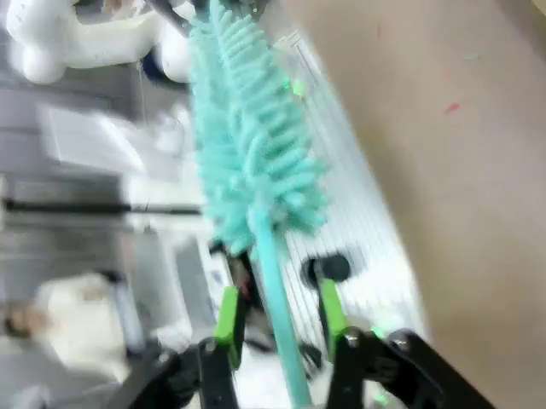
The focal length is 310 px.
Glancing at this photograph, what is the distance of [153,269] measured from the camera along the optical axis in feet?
3.319

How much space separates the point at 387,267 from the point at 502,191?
1.097ft

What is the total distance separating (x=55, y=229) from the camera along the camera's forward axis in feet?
6.544

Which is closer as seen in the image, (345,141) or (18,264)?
(345,141)

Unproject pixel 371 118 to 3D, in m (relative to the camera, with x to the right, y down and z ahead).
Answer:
(0.186, -0.175, 0.547)

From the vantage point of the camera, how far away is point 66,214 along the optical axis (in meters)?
0.407

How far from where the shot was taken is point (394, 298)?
648mm

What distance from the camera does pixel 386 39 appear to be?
0.516 m

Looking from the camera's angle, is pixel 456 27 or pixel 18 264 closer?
pixel 456 27

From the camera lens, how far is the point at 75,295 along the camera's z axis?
4.473 ft

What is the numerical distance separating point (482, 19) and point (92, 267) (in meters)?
2.683

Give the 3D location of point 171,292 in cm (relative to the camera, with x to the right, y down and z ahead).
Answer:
(-36.8, 29.7, 103.4)

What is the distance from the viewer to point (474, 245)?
0.417 meters

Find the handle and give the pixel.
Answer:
(275,272)

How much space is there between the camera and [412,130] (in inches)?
19.38

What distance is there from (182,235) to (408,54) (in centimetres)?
87.4

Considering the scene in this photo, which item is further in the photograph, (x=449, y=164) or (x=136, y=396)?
(x=449, y=164)

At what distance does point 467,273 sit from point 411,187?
6.96 inches
